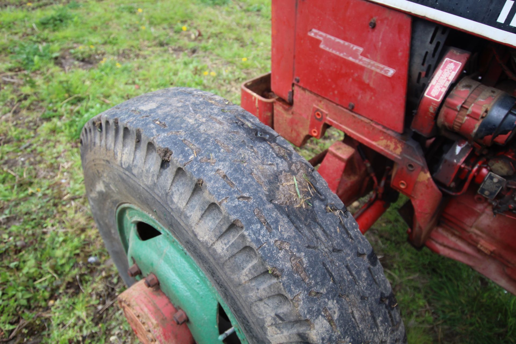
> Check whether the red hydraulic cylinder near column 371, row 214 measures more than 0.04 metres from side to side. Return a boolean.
true
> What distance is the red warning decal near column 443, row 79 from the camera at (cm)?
120.7
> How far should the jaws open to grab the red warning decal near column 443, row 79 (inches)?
1.9
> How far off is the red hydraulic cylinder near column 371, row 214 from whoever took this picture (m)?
1.610
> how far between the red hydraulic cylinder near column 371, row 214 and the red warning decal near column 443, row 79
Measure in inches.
22.2
